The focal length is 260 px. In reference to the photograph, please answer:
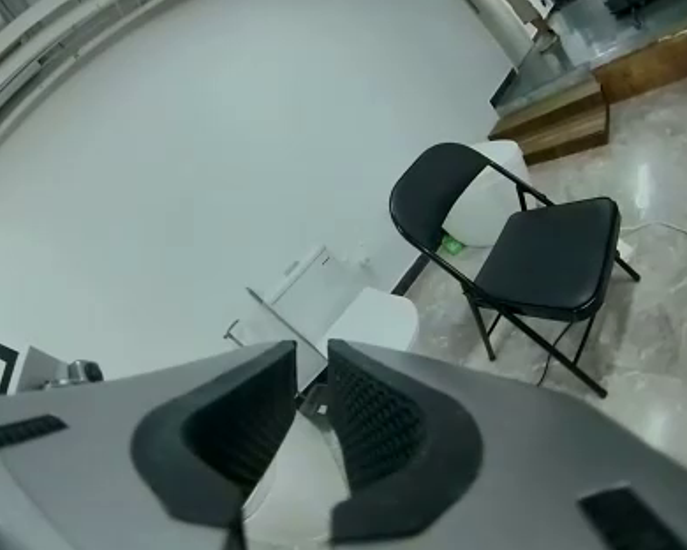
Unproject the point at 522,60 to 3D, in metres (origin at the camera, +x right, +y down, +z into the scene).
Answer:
(2.296, -2.396, 2.297)

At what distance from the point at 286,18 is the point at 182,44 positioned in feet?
2.55

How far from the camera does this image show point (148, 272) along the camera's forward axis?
49.27 inches

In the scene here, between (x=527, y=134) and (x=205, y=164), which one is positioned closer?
(x=205, y=164)

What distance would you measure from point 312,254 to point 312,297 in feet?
0.63

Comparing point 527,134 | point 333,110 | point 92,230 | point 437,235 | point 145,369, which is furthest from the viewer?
point 527,134

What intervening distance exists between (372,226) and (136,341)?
5.181ft

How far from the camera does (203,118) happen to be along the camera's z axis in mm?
1233

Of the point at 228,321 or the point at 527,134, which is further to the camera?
the point at 527,134

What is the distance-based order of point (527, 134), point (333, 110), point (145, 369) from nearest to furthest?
point (145, 369), point (333, 110), point (527, 134)

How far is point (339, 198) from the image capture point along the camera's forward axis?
5.243ft

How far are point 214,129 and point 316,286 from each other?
1.07 meters

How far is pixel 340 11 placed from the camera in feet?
4.72

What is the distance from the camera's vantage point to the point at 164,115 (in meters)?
1.14

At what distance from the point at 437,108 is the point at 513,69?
156.4cm

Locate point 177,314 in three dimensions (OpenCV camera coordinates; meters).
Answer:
(-0.908, 0.257, 1.338)

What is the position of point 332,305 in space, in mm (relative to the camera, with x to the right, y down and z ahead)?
(-52, 145, 1268)

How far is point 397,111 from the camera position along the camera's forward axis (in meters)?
1.70

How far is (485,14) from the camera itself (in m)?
2.05

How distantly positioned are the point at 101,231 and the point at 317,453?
1625 mm

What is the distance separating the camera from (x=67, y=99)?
0.88m

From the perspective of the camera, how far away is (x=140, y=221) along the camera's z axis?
119.4 centimetres
